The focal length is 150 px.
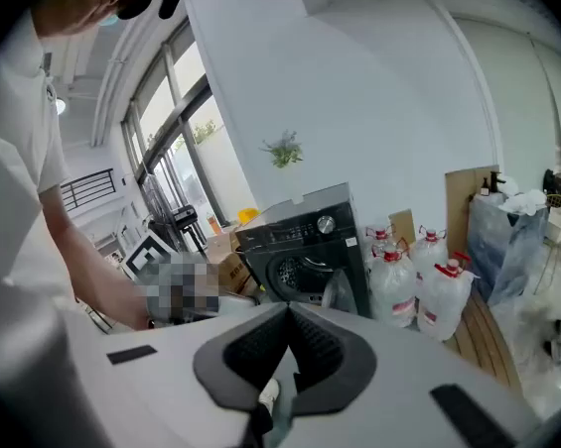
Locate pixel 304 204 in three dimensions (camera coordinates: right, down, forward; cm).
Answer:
(11.5, -9.5, 72.3)

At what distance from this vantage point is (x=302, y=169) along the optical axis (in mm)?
1214

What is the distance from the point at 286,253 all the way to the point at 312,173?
31.33 inches

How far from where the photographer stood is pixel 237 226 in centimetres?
187.8

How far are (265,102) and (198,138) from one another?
140.2 cm

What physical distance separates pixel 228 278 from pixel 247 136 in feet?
4.833

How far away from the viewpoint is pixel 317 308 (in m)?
0.092

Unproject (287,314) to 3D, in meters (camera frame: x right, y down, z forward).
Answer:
(0.004, 0.064, 0.096)

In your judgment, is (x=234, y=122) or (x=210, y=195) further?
(x=210, y=195)

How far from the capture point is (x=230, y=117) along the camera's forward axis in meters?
1.285

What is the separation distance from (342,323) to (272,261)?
671 mm

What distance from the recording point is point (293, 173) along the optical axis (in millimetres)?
761

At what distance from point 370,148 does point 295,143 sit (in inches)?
26.22

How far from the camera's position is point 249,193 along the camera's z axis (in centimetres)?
194.2

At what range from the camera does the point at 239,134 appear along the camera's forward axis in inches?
51.84

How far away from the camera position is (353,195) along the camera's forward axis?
3.667 ft

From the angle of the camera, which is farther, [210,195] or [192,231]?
[210,195]

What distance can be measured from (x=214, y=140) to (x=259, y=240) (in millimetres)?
1852

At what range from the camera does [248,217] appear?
5.296ft

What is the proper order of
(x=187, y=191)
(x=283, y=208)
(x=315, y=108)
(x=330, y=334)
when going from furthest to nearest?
(x=187, y=191) → (x=315, y=108) → (x=283, y=208) → (x=330, y=334)

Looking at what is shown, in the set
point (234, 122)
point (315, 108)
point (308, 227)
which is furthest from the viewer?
point (234, 122)

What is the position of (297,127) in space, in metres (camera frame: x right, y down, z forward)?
(0.129, -0.780, 1.098)
